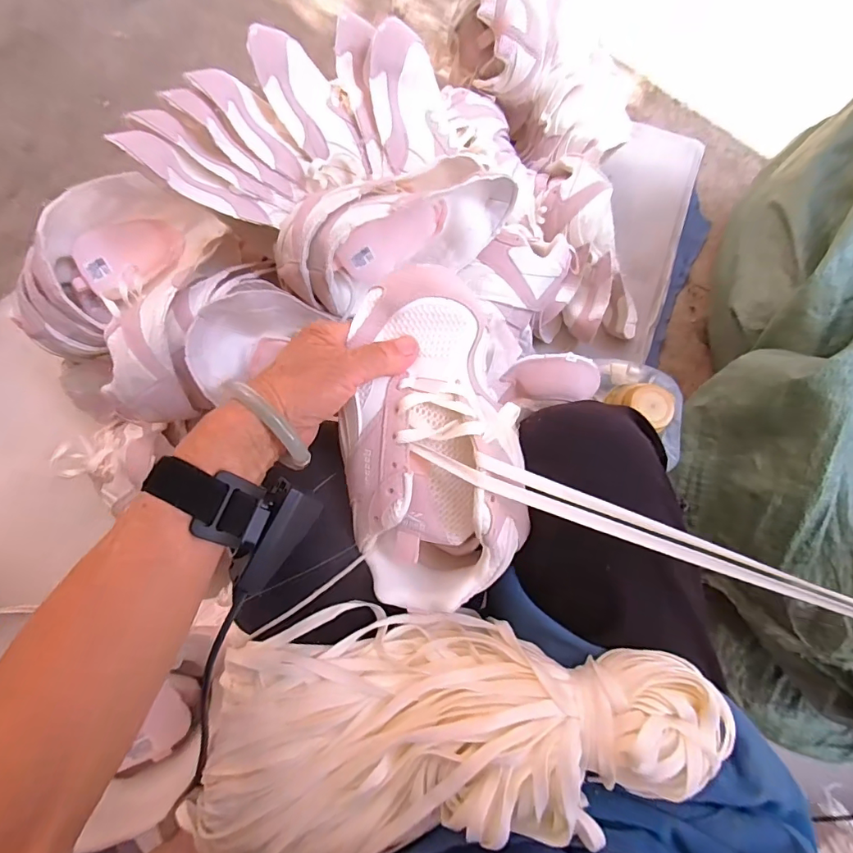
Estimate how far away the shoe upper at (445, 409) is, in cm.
33.1
